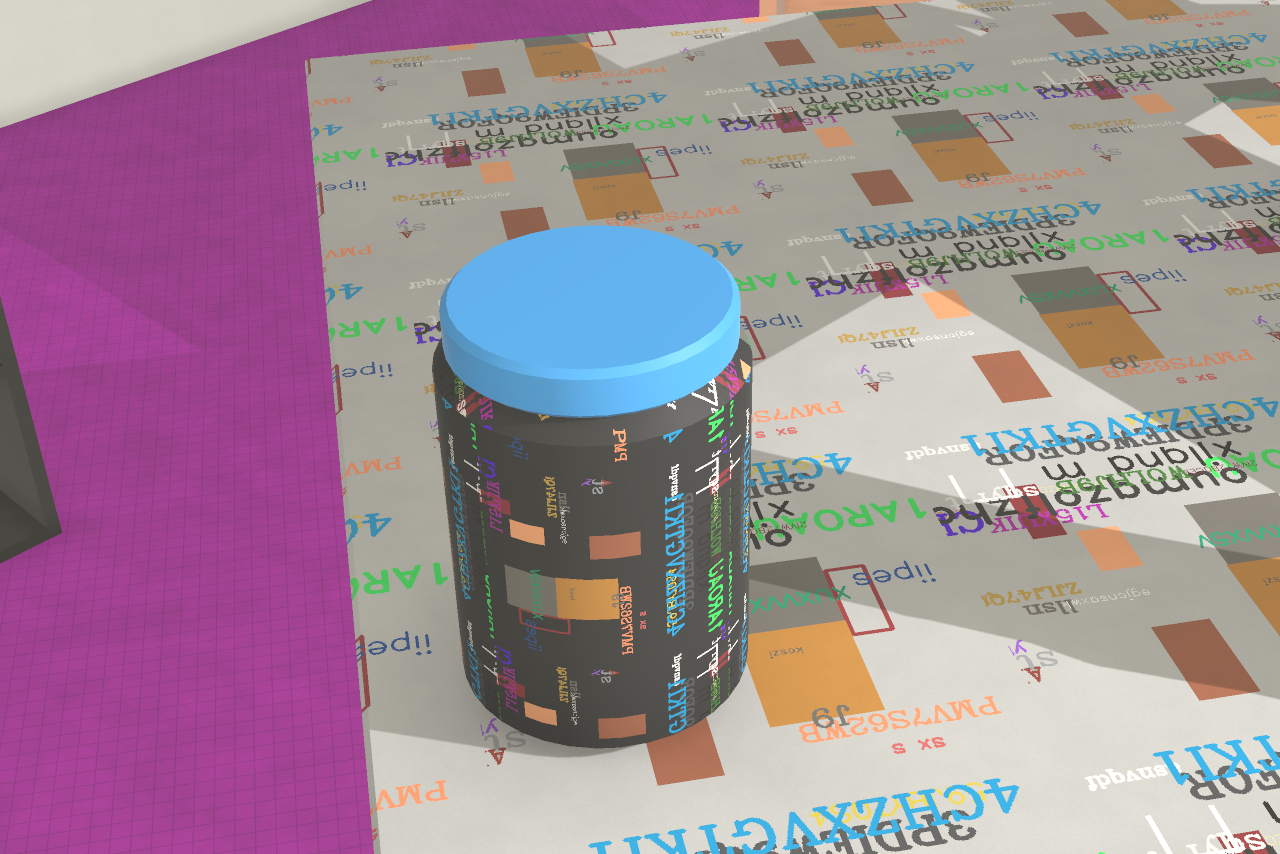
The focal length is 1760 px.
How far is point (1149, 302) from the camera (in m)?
0.727
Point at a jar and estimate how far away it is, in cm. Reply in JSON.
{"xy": [597, 481], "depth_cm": 45.9}
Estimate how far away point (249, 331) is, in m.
2.499
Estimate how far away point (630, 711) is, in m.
0.506
